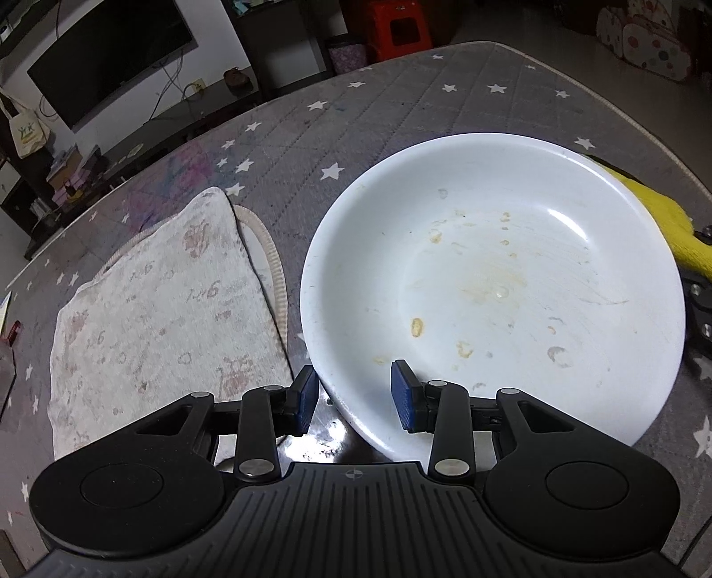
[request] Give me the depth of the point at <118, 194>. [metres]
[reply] 0.416 metres, roughly.
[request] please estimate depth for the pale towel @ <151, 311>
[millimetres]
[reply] The depth is 261 millimetres.
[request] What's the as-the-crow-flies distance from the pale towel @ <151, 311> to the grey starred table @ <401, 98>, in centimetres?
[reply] Around 35.1 centimetres, point to point.
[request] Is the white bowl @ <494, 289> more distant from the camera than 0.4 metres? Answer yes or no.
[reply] No
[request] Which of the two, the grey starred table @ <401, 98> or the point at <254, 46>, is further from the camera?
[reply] The point at <254, 46>, I'd say.
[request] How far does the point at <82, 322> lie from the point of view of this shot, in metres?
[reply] It's about 0.286 metres away.
